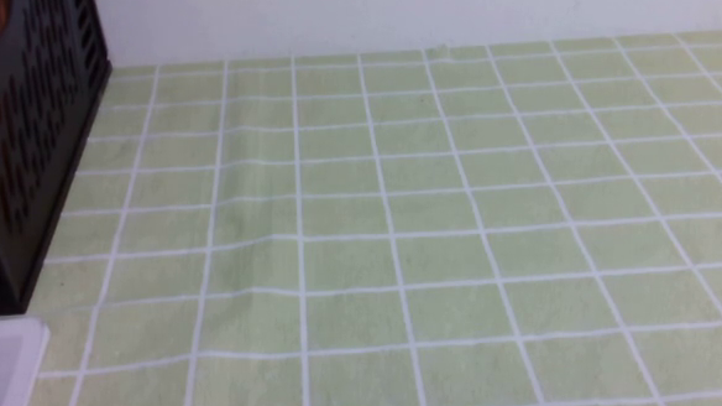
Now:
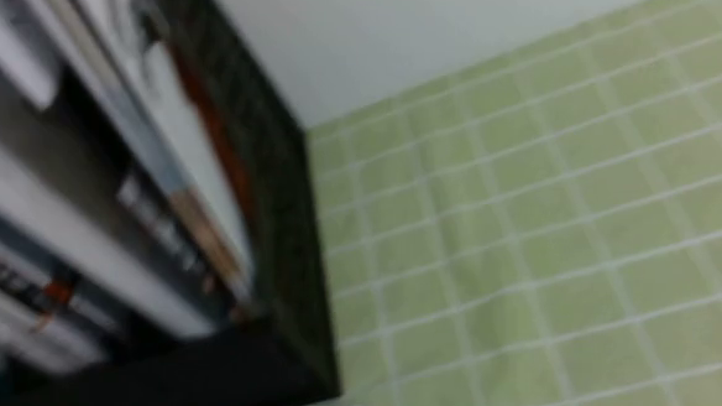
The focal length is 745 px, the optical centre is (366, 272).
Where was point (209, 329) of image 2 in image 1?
out of view
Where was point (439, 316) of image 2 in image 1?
[187, 250]
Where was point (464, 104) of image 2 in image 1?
[293, 83]
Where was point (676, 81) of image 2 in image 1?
[507, 106]
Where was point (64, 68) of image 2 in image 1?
out of view
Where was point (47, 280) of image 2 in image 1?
out of view
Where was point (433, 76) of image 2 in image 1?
[271, 55]
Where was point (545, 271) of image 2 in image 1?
[324, 231]
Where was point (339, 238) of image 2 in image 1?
[105, 162]
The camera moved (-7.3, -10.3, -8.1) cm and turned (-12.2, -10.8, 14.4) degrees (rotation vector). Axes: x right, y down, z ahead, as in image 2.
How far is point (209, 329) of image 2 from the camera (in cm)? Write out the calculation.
In image 1: out of view, so can't triangulate
Depth ~ 41.0 cm
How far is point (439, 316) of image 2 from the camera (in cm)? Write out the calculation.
In image 1: (187, 250)
Lens distortion: small
With the camera's turn undone = (187, 250) rotated by (12.2, 10.8, -14.4) degrees = (308, 120)
Parallax in y = 120 - 316 = -196 px
Pixels from centre = 120 - 272 = -152 px
Depth = (focal length * move down - pixels from centre * move ahead) / parallax = (745 * (-10.3) - (-152) * (-8.1)) / (-196) = (-7673.5 - 1231.2) / (-196) = -8904.7 / (-196) = 45.4 cm
